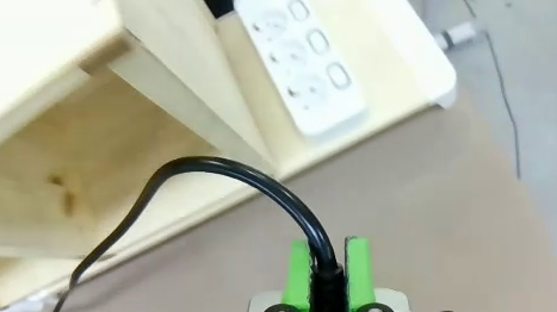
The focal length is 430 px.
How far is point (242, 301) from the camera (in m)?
0.441
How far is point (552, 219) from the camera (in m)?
1.269
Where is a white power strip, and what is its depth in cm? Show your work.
Position in the image: (321, 93)
Edges: (263, 62), (324, 30)
Apparent size = √((324 − 263)² + (62 − 30)²) = 69 px
Physical size ≈ 6.7 cm
Depth = focal length × physical size ÷ apparent size = 430 × 6.7 ÷ 69 = 41.8 cm
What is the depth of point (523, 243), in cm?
42.4
